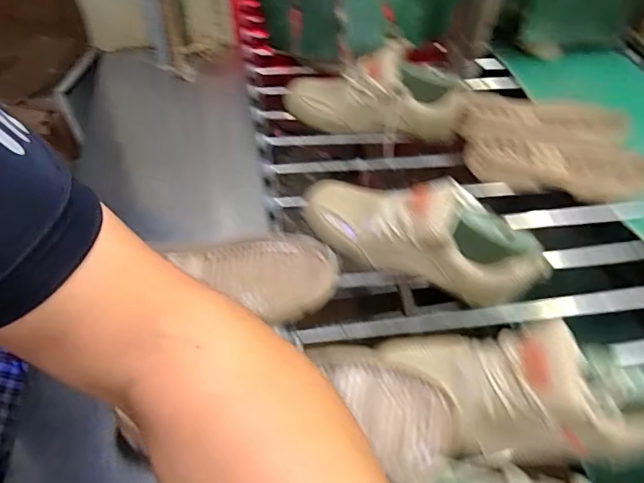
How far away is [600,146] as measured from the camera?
72.6 centimetres

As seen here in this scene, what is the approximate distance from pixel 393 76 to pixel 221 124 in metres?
0.311

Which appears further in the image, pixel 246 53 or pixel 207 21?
pixel 246 53

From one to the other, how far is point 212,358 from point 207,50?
705 millimetres

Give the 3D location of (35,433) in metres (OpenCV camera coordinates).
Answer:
(-0.344, 0.231, 0.569)

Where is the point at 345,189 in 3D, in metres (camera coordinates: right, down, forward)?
(0.030, -0.066, 0.581)

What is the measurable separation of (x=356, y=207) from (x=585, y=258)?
1.038 feet

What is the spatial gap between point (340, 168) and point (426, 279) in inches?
9.58

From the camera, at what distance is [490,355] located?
0.423 m

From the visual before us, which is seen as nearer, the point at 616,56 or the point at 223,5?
the point at 223,5

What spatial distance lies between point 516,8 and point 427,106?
355mm

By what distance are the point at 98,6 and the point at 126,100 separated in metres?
0.143

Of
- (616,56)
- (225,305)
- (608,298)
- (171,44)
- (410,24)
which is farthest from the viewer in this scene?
(616,56)

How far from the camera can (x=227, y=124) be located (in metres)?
0.812

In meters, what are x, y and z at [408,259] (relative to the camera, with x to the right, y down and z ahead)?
(0.099, 0.020, 0.521)

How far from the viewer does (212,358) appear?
0.692ft

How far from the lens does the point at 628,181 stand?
25.99 inches

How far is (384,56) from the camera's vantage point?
71.2cm

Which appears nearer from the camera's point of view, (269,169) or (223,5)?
(269,169)

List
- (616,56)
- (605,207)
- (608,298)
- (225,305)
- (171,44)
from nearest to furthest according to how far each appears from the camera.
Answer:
(225,305)
(608,298)
(605,207)
(171,44)
(616,56)

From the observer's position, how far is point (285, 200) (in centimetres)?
63.9

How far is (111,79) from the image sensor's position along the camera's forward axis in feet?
2.561

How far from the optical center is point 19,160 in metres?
0.198
